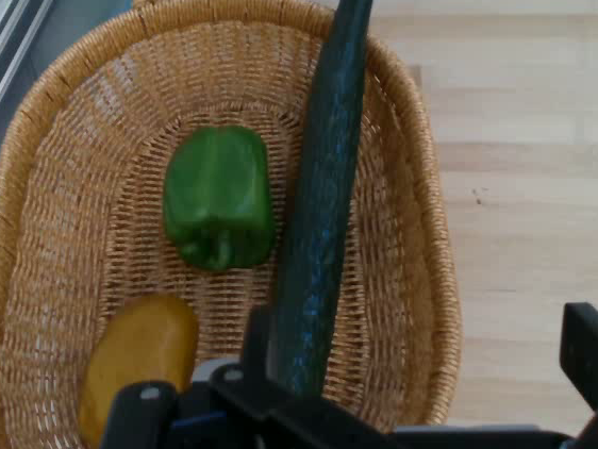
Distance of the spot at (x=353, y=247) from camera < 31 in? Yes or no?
yes
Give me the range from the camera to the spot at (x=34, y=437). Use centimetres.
36.1 cm
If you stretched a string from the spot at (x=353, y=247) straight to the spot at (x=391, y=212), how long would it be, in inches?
1.3 in
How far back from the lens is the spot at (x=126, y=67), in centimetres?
45.7 cm
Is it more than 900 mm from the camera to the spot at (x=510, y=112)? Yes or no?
no
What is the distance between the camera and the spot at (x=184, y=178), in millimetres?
393 mm
